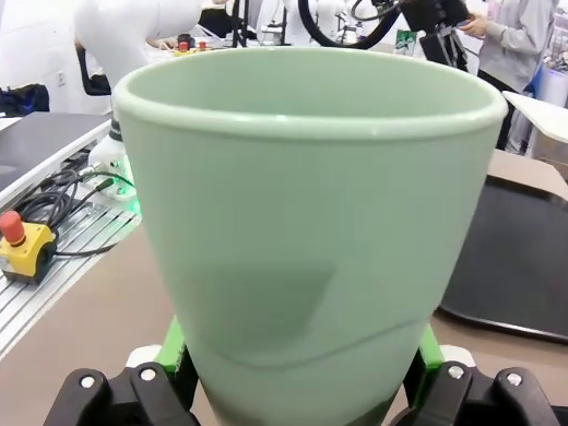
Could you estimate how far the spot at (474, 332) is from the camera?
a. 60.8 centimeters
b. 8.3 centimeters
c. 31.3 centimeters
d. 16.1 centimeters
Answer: c. 31.3 centimeters
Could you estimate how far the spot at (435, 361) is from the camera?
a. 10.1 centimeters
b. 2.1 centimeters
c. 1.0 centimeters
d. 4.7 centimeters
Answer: a. 10.1 centimeters
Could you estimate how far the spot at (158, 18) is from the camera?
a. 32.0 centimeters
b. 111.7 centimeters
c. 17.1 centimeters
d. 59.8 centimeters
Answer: d. 59.8 centimeters
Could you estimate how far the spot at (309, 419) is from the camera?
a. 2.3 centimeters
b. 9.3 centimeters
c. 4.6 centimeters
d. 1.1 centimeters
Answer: b. 9.3 centimeters
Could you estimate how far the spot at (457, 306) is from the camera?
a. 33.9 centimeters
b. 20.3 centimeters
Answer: a. 33.9 centimeters
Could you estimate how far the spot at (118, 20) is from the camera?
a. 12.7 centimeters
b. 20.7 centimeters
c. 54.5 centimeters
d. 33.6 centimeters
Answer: c. 54.5 centimeters
